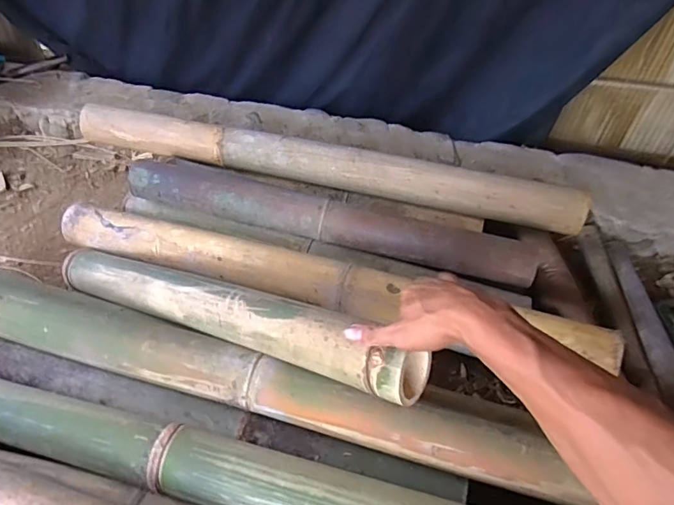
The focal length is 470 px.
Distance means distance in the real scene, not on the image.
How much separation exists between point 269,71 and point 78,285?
770mm

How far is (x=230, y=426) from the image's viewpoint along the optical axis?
577 millimetres

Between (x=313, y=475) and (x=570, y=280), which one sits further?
(x=570, y=280)

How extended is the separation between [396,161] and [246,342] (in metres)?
0.42

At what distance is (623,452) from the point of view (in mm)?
297

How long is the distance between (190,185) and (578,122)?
117.9 centimetres

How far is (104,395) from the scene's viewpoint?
0.61 meters

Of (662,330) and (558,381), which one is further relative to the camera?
(662,330)

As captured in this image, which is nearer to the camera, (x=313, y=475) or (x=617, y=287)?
(x=313, y=475)

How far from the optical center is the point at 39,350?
2.074ft

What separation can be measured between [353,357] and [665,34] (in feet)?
4.07

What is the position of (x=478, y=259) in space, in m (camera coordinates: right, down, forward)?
(0.206, 0.010, 0.700)

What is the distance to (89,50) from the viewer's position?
1232 mm

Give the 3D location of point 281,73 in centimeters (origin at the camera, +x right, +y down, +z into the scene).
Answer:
(-15.0, -47.6, 124.4)

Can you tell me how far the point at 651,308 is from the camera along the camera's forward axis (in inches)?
29.95

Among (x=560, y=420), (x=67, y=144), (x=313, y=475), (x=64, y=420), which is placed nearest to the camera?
(x=560, y=420)

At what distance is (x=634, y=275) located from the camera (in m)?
0.81

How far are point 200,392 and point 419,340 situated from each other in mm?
305

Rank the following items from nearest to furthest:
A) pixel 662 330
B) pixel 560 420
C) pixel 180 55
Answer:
pixel 560 420, pixel 662 330, pixel 180 55

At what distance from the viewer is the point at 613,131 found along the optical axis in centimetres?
139.6

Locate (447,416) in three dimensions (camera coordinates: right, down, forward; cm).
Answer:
(12.0, 17.9, 52.2)

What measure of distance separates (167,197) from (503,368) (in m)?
0.62

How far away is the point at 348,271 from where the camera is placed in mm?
682
